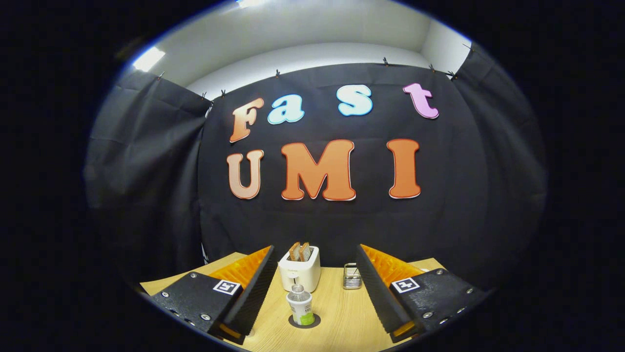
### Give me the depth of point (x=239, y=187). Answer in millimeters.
809 mm

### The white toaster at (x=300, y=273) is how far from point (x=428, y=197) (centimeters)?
60.3 cm

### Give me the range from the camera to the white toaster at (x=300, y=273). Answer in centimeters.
42.6 cm

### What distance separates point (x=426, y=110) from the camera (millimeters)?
569 mm

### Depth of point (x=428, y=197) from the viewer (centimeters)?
55.8 cm

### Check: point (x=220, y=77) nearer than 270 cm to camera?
yes

